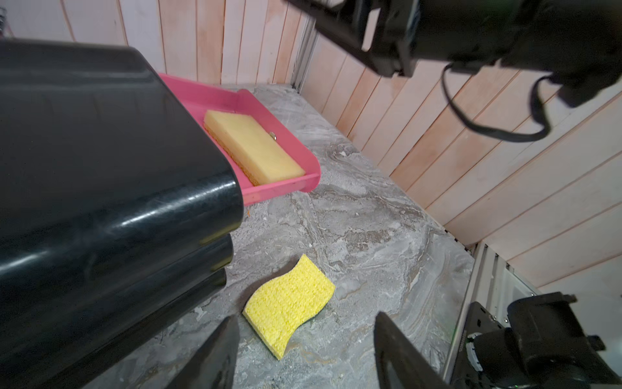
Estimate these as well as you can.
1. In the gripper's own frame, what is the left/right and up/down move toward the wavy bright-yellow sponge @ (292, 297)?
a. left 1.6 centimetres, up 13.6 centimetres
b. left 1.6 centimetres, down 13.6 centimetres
b
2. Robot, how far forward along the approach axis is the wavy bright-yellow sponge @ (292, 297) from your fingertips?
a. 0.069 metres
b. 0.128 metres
b
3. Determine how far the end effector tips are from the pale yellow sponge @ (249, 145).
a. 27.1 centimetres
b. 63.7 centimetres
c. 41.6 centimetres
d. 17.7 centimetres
d
